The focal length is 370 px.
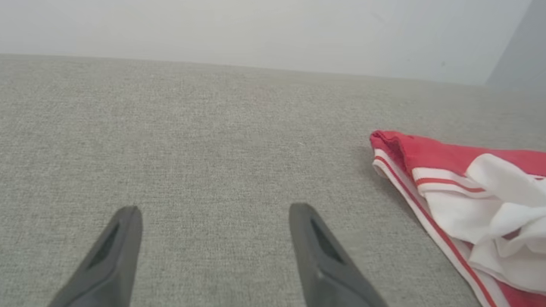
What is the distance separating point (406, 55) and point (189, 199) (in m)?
0.553

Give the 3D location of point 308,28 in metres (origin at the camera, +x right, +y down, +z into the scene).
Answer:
(0.055, -0.198, 0.591)

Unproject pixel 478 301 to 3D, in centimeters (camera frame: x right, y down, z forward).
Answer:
(10.2, 7.4, 19.6)

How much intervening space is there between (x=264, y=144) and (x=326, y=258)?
18.6 centimetres

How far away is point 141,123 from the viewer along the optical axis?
26.6 centimetres

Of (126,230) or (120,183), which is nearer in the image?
(126,230)

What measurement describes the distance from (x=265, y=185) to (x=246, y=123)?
7.2cm

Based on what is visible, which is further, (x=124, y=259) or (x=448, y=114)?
(x=448, y=114)

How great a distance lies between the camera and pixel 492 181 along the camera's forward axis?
216 millimetres

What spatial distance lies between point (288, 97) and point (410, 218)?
0.493 feet

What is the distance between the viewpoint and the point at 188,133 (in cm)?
26.2

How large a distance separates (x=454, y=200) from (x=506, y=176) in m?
0.028

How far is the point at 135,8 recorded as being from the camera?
1.677 ft

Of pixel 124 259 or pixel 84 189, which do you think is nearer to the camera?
pixel 124 259

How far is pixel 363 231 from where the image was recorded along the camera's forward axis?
214mm

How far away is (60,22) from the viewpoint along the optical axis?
0.494 metres

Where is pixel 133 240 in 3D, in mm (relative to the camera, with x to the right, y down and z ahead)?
(-33, 21, 85)

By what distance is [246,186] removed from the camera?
22.7 cm

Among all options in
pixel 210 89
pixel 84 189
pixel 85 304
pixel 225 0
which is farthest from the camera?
pixel 225 0

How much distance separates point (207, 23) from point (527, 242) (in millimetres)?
484

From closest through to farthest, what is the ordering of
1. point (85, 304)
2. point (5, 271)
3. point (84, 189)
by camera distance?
point (85, 304) → point (5, 271) → point (84, 189)

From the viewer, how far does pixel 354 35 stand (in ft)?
2.012

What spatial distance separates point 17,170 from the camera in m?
0.208
